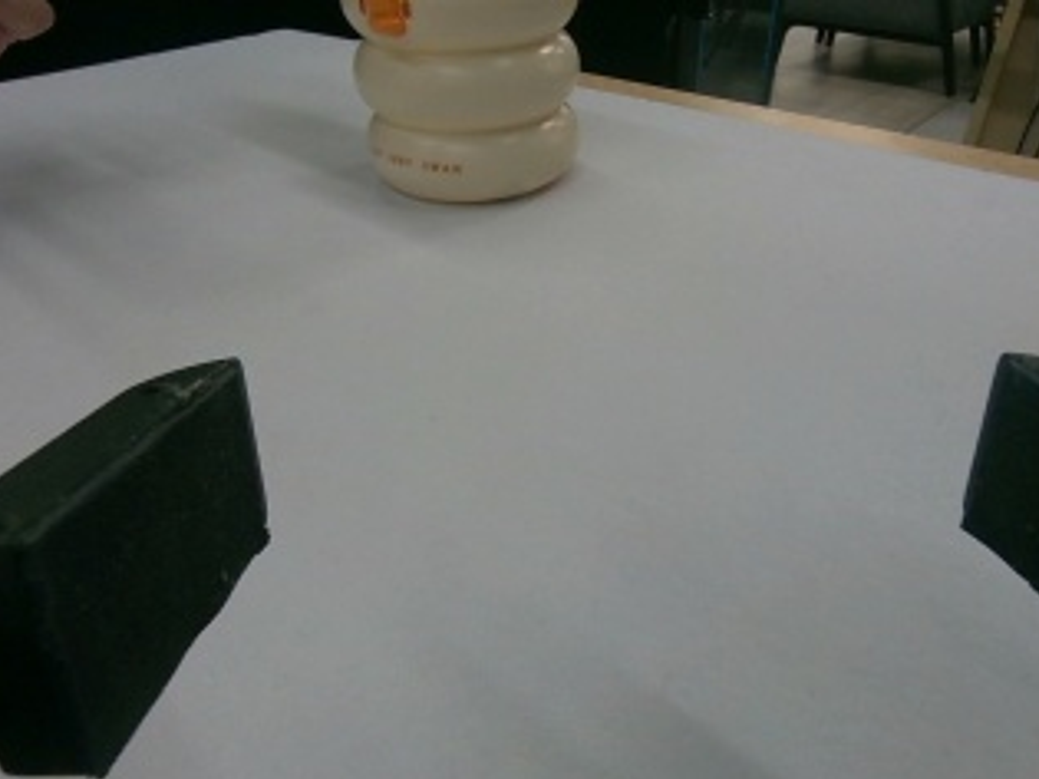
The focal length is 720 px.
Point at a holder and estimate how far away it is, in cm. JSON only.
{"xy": [473, 107], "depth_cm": 30.1}
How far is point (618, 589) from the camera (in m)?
0.16
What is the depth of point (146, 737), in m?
0.14
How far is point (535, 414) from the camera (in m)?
0.21
